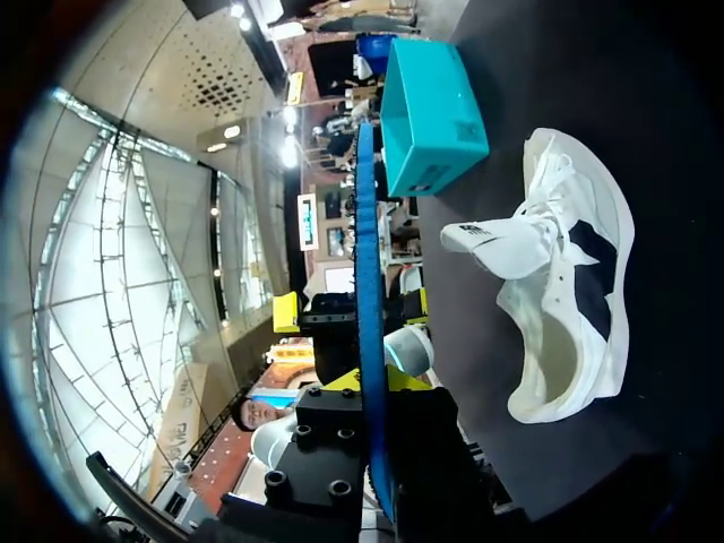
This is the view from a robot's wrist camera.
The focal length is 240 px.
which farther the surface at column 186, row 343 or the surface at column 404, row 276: The surface at column 186, row 343.
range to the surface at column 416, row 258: 2.64 m.
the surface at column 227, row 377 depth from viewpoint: 4.44 m.
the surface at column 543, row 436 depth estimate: 0.23 m.
